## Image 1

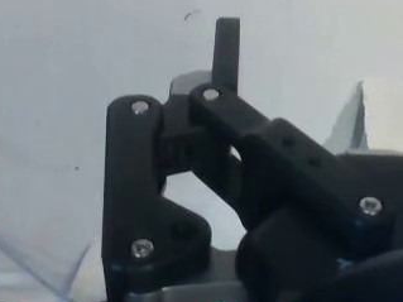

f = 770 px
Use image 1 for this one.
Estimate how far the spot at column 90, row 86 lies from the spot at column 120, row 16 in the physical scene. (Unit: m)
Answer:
0.082
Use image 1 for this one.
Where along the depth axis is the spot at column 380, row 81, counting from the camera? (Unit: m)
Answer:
0.637
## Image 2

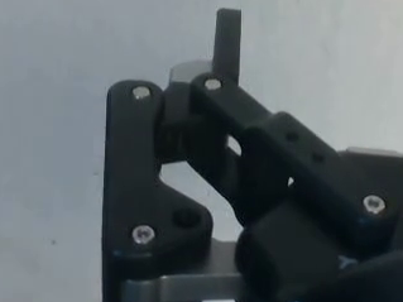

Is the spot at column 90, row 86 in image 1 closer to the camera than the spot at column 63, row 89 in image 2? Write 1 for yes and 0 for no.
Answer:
0
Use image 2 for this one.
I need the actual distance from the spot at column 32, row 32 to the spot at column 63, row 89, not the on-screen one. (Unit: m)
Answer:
0.045
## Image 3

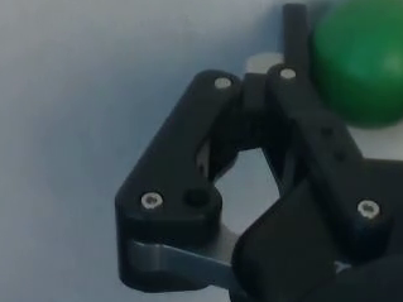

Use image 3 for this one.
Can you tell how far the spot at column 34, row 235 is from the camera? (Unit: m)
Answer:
0.324
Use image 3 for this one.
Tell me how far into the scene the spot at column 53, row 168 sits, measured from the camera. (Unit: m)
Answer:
0.299
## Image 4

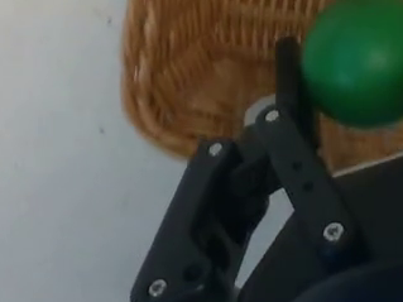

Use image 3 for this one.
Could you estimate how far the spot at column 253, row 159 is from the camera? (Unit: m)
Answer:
0.291
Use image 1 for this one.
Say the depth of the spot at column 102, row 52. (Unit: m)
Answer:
0.654
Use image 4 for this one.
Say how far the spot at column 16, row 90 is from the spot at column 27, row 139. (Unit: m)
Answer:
0.031
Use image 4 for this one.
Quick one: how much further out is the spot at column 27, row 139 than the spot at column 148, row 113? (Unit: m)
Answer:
0.095
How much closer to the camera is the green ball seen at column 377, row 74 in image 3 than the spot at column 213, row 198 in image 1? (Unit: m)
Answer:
0.546
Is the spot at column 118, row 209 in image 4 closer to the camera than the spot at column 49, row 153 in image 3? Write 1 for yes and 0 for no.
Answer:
0
